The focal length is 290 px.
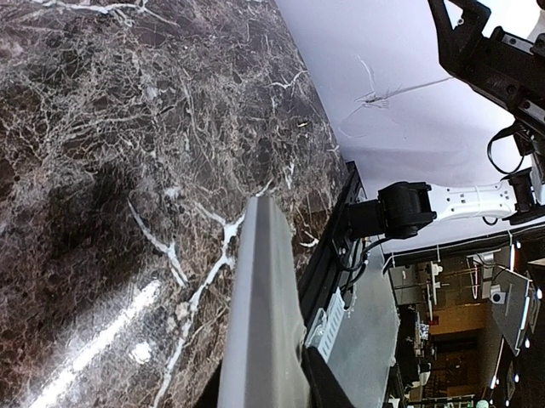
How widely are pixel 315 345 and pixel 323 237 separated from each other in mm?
158

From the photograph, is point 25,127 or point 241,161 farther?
point 241,161

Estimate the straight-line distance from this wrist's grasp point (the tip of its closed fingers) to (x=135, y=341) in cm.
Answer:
10.6

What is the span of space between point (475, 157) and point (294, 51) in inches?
19.06

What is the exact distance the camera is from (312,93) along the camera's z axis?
21.02 inches

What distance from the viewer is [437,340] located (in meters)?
3.221

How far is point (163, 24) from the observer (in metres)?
0.224

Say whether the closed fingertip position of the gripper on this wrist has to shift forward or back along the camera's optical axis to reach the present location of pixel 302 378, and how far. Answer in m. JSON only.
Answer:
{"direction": "back", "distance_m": 0.021}

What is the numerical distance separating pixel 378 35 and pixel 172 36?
18.47 inches

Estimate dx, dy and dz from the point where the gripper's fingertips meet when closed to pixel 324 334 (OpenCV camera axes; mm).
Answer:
(75, 118, 264)

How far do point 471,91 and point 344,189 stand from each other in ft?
1.220

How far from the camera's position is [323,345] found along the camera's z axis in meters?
0.347

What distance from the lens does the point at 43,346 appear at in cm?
10.6

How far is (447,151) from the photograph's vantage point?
58.6 cm

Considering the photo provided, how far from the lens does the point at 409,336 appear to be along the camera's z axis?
284.9 cm

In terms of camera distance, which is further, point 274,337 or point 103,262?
point 103,262

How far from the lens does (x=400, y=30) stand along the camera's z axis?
19.20 inches

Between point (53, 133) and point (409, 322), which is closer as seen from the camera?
point (53, 133)

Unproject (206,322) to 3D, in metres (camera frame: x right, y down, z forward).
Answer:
(-0.045, 0.089, 0.206)

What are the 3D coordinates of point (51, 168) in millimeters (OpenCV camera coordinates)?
(-119, -20, 131)

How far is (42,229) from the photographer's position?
12.2cm

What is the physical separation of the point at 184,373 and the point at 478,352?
429.7 centimetres

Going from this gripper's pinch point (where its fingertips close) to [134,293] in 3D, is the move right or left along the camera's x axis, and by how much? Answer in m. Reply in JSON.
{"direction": "left", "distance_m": 0.083}

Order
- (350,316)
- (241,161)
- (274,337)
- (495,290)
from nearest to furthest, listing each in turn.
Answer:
(274,337)
(241,161)
(350,316)
(495,290)

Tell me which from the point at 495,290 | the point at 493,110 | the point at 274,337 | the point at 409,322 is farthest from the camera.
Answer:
the point at 409,322

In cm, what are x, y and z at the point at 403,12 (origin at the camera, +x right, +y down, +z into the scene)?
(28.5, -40.0, 46.7)

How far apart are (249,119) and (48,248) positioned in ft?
0.808
